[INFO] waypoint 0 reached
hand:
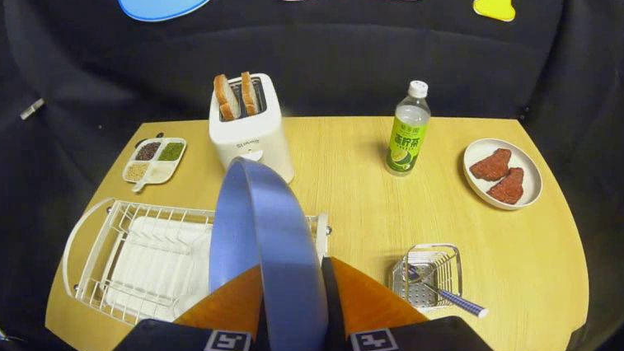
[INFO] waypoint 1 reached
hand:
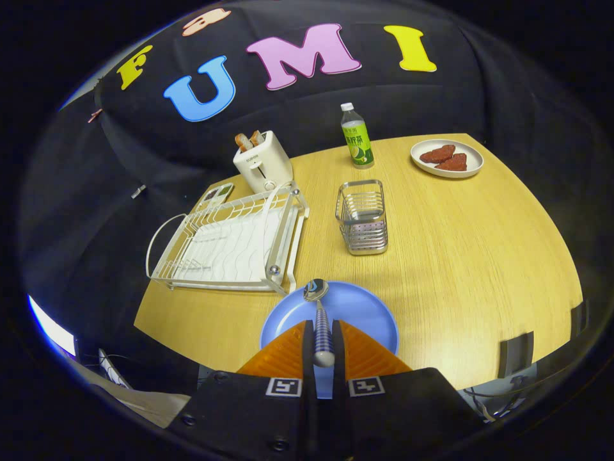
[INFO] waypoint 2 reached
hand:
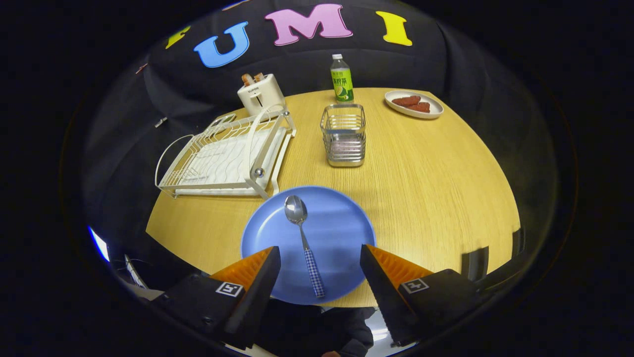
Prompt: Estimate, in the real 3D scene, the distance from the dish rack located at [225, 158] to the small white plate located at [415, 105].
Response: 60.2 cm.

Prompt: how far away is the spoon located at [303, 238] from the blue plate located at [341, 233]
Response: 5.6 cm.

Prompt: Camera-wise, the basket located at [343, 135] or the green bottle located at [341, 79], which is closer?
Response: The basket.

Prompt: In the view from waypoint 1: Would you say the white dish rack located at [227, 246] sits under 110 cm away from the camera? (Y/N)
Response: Y.

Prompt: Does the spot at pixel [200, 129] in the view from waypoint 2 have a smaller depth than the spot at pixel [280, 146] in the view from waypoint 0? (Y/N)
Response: N.

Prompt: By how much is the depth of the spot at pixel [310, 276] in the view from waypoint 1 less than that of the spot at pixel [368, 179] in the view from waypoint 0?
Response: 15.8 cm.

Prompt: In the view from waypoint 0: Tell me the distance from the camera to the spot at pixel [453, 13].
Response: 48.2 cm.

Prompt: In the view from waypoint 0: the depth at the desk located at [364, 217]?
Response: 45.5 cm.

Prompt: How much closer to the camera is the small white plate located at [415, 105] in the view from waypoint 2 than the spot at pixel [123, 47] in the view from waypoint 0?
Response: 13.1 cm.

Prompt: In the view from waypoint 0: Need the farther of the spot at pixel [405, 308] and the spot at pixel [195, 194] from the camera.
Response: The spot at pixel [195, 194].

